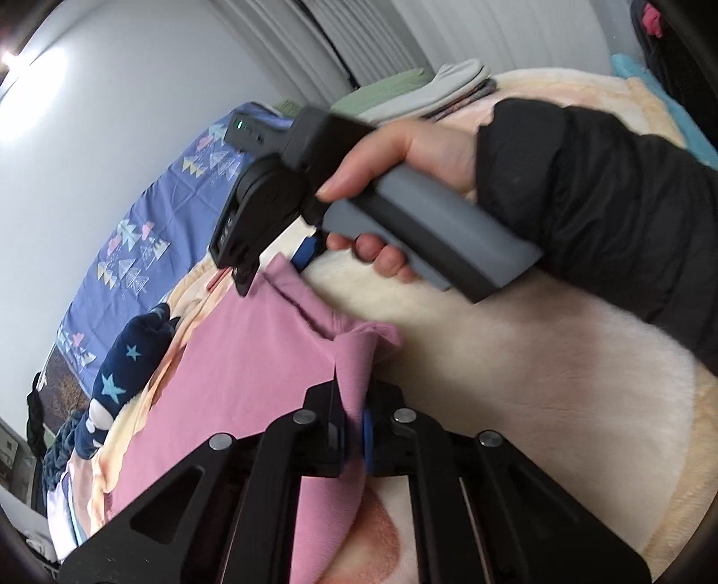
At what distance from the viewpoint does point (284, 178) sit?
0.139 m

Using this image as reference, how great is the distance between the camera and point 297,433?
72 millimetres

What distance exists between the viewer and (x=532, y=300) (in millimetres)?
115

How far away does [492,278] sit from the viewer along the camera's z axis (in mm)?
115

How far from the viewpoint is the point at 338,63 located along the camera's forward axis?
0.919 meters

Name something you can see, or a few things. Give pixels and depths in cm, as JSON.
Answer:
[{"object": "pink garment", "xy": [242, 387], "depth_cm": 17.8}, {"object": "cream blanket", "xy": [516, 382], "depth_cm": 9.7}]

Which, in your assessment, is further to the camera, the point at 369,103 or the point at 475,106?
the point at 369,103

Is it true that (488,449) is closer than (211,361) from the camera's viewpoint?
Yes

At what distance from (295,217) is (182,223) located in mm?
991

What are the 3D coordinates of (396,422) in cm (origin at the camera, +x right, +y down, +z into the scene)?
(1.2, 4.0, 7.7)

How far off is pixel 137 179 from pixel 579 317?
1418mm

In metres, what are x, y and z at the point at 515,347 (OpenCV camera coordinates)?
(0.071, 0.024, 0.107)

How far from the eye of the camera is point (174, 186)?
35.30 inches

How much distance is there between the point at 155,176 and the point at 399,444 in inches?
53.53

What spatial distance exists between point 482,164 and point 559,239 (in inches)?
1.90

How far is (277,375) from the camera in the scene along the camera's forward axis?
16.5 cm

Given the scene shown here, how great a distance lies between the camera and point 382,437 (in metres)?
0.074

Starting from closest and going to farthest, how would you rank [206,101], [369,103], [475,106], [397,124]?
1. [397,124]
2. [475,106]
3. [369,103]
4. [206,101]
